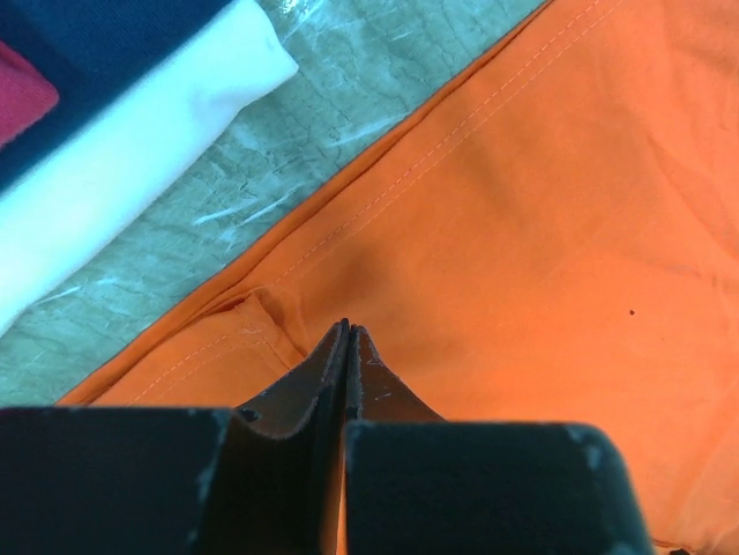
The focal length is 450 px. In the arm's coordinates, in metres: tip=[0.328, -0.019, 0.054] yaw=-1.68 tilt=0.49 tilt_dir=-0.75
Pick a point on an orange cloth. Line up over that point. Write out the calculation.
Orange cloth: at (529, 245)
Where the gripper would land: (323, 276)
Error right in the picture ≈ 0.095 m
Error up in the picture ≈ 0.002 m
Picture right, in the arm's axes = (cos(yaw), sin(yaw)) = (cos(-1.68), sin(-1.68)) = (-0.109, -0.994)
Picture up, in the arm's axes = (-sin(yaw), cos(yaw)) = (0.994, -0.109)
Move = error right × picture right + error up × picture up = 0.095 × (-0.109, -0.994) + 0.002 × (0.994, -0.109) = (-0.008, -0.095) m
Goal = tip + move = (0.328, -0.019) + (-0.008, -0.095) = (0.320, -0.114) m
Length of the move = √((-0.008)² + (-0.095)²) = 0.095 m
Lined up before moving (within 0.02 m)? 0.095 ≥ 0.02, so no
